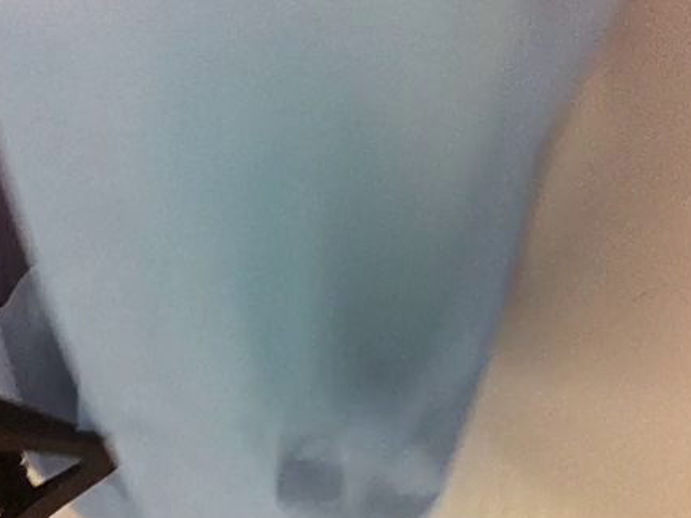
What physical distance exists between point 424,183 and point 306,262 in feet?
0.133

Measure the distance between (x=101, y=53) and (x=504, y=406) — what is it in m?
0.204

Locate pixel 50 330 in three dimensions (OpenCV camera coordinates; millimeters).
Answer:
(-155, 36, 260)

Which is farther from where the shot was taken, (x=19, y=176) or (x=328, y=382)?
(x=19, y=176)

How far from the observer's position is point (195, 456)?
18.7 centimetres

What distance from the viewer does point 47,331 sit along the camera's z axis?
26.3cm

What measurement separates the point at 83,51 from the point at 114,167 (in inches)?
2.50

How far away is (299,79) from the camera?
0.140 metres

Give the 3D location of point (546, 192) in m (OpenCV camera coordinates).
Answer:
(0.040, -0.013, 0.104)

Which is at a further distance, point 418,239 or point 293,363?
point 293,363

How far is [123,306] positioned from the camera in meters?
0.206

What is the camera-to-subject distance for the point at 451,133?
115 mm

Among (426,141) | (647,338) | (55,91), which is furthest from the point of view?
(55,91)

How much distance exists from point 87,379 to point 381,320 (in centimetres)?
17.4

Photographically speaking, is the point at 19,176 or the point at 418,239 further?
the point at 19,176

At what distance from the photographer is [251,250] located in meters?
0.156

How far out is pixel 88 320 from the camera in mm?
229

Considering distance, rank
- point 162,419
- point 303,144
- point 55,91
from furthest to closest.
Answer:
point 55,91 > point 162,419 > point 303,144

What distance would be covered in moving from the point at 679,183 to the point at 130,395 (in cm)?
20.7

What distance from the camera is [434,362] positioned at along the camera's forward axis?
123mm

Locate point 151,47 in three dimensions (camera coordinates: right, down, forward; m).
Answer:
(-0.070, -0.077, 0.182)

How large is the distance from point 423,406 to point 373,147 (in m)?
0.062

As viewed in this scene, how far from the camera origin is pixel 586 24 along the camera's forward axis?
0.095 meters
